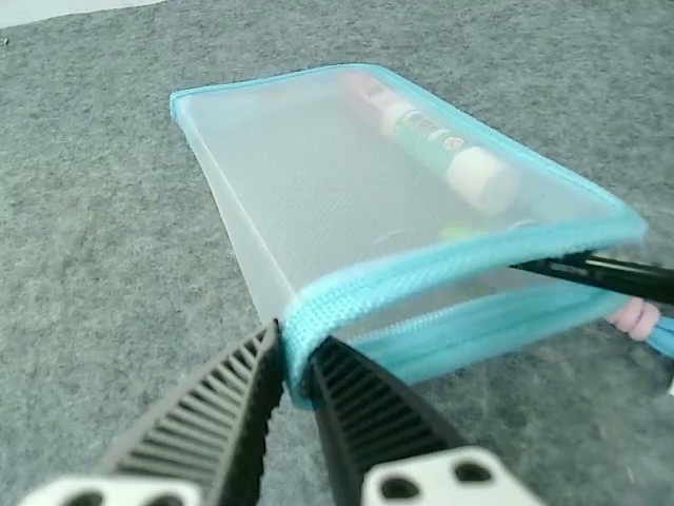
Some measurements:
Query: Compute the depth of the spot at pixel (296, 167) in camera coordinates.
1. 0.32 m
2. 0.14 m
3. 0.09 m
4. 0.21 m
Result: 4.
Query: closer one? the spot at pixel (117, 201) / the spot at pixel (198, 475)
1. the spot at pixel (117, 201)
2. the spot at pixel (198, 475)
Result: 2.
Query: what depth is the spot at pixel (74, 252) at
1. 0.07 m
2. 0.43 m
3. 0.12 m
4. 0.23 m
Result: 4.
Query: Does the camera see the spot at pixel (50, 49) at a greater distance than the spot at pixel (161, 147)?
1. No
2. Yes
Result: 2.
